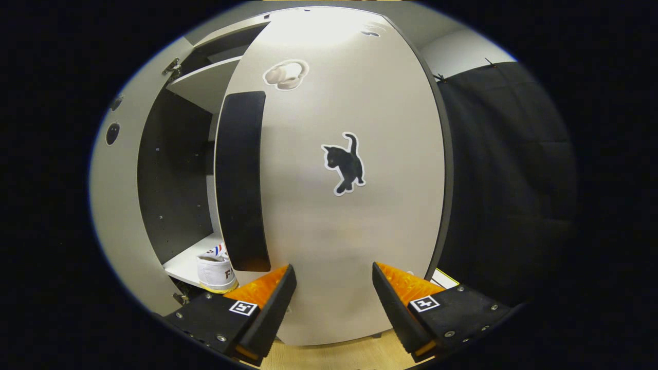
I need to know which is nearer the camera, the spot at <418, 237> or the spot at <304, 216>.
The spot at <304, 216>
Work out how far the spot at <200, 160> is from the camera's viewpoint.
Approximately 0.443m
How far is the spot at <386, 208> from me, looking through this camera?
Approximately 0.178m
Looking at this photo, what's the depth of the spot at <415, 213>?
Approximately 0.189m
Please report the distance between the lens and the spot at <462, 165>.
Approximately 0.706m
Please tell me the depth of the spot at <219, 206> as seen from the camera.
Approximately 0.100m
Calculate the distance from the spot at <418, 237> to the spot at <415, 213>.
Approximately 0.043m
